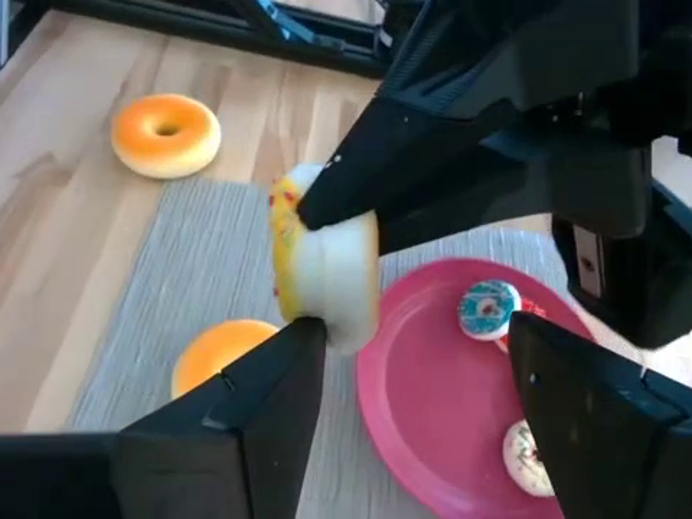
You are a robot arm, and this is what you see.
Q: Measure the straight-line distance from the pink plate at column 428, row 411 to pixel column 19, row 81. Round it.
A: 43 cm
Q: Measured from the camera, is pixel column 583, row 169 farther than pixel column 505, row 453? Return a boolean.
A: false
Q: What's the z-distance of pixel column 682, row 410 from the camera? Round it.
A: 6 cm
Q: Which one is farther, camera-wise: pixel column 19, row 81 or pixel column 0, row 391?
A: pixel column 19, row 81
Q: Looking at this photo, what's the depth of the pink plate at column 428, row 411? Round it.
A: 32 cm
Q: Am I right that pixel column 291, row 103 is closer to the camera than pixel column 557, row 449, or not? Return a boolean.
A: false
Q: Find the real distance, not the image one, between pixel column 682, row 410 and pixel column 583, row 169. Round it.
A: 6 cm
